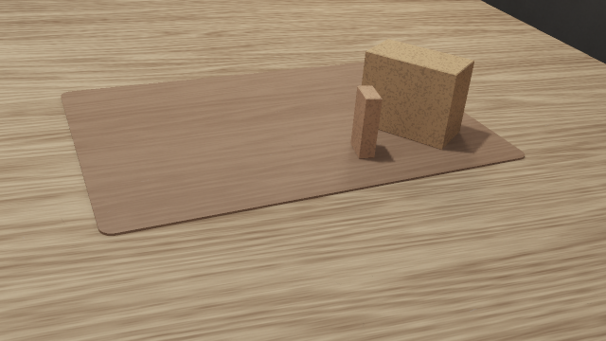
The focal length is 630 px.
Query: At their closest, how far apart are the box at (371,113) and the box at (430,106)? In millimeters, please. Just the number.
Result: 33
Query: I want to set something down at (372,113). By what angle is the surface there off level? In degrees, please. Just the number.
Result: 90
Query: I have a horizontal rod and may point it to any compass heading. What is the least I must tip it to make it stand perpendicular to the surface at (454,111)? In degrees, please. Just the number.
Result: 1
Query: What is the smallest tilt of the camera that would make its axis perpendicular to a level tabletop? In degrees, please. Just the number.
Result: 60
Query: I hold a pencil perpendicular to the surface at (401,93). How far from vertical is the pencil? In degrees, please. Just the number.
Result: 90
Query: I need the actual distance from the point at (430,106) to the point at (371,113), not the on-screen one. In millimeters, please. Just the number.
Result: 65
